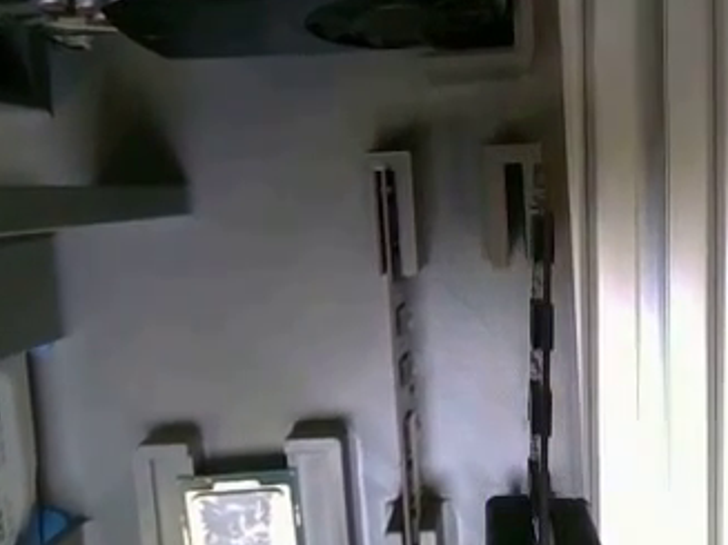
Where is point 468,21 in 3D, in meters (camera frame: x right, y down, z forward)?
(0.027, -0.064, 0.222)

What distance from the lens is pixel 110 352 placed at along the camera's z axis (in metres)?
0.286

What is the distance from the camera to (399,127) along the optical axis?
26.4cm

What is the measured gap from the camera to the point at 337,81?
10.44 inches

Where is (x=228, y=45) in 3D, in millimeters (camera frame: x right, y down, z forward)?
(-35, -59, 234)

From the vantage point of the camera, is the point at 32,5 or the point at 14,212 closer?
the point at 14,212

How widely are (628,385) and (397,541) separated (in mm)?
86

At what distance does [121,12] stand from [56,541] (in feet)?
0.539

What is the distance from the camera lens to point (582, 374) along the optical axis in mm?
269

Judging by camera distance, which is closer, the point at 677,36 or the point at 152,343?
the point at 677,36

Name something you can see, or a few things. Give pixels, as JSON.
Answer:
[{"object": "ram", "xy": [537, 341]}]

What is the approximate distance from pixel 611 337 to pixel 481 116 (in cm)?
7.9

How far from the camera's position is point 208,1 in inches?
7.73

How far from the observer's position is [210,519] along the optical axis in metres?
0.276

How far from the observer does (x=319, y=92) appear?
0.874 feet

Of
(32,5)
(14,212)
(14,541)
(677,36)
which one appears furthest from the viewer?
(14,541)

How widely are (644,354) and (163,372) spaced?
0.150 meters

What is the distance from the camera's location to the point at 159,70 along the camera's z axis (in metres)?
0.273
